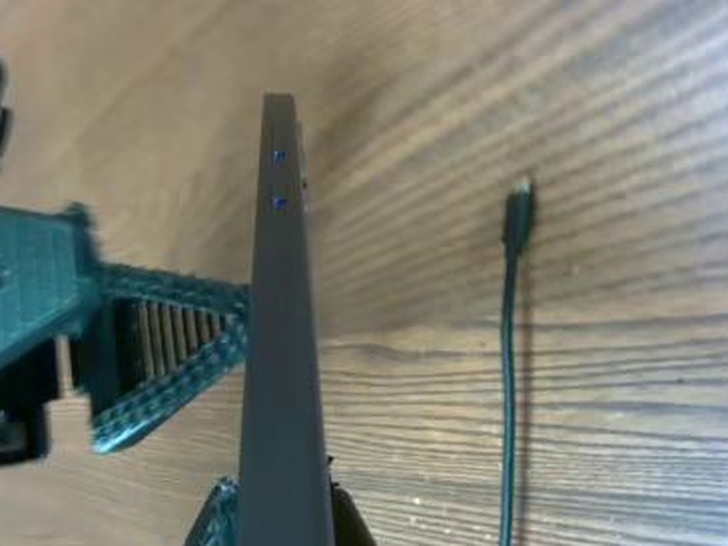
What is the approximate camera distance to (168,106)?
1.437 feet

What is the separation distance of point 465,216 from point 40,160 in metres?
0.472

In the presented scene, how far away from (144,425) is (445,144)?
0.175 meters

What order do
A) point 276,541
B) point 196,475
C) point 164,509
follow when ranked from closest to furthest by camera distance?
1. point 276,541
2. point 196,475
3. point 164,509

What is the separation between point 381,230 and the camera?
32.0cm

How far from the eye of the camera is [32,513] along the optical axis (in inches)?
26.96

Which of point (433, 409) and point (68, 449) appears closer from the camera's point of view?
point (433, 409)

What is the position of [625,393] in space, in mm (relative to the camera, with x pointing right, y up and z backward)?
(96, -45, -249)

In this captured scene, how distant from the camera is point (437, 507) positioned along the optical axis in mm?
311

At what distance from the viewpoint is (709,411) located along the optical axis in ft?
0.757

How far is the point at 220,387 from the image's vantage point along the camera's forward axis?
1.383 feet

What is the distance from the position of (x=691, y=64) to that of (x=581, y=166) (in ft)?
0.157

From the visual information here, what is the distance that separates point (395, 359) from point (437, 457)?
1.96 inches

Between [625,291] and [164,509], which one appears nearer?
[625,291]

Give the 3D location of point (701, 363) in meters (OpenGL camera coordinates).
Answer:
(0.114, -0.031, -0.232)

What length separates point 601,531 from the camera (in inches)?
10.18

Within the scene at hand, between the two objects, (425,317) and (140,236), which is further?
(140,236)

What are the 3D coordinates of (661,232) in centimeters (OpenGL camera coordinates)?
(10.3, 1.4, -23.7)

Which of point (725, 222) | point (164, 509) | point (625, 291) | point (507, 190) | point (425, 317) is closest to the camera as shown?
point (725, 222)

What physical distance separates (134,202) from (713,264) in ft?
1.274

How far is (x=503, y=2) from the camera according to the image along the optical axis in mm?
269

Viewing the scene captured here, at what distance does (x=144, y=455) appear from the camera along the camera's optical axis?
1.638ft
